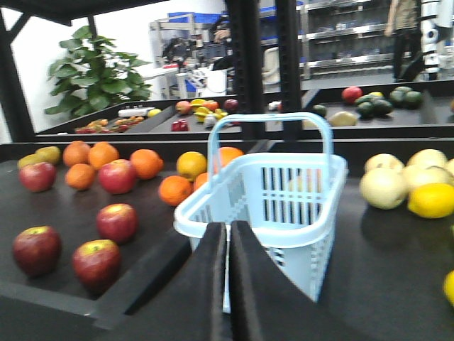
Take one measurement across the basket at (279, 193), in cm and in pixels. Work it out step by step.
Physical span ≈ 20.2 cm
Opposite edges: (209, 163), (336, 217)
Span in pixels = √((336 − 209)² + (217 − 163)²) = 138 px
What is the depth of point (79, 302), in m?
0.441
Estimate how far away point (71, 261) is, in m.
0.666
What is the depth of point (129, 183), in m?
0.956
